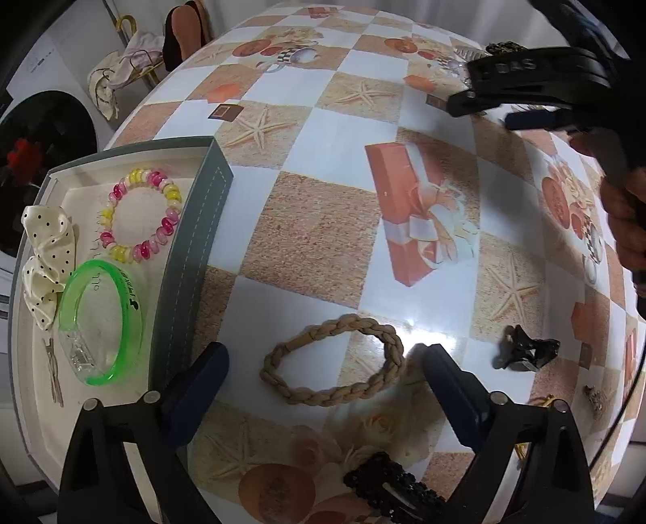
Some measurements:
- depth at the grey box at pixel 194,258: 10.9 centimetres.
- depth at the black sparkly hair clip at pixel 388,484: 9.2 centimetres.
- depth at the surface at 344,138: 14.6 centimetres.
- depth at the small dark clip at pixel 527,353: 9.8 centimetres.
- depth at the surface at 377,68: 17.4 centimetres.
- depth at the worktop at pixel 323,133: 14.7 centimetres.
